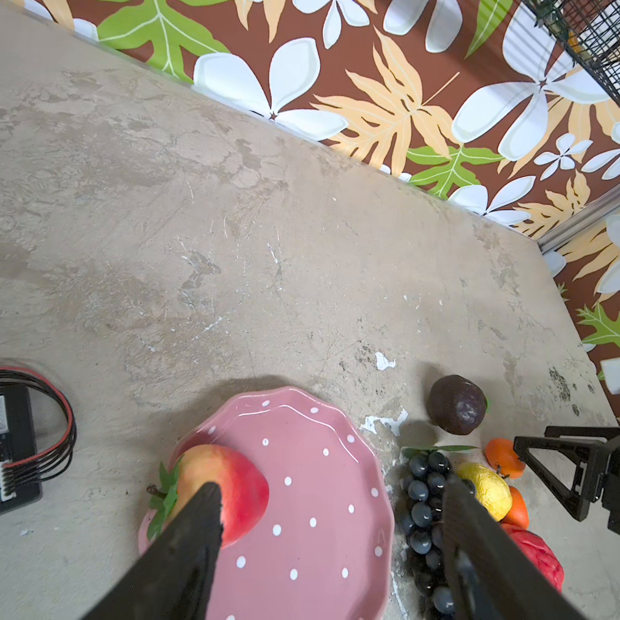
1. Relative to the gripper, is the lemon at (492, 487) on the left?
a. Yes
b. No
b
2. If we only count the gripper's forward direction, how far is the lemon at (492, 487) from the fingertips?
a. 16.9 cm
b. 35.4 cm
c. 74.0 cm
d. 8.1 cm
a
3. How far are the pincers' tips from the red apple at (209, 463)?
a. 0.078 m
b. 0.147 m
b
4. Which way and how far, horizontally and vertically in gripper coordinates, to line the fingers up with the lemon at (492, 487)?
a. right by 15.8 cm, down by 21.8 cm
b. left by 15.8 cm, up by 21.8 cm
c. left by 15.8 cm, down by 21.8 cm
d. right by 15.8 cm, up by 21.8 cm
a
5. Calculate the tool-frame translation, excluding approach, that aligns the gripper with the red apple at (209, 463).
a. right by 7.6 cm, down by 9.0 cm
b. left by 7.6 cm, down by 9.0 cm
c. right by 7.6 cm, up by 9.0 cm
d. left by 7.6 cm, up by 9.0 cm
b
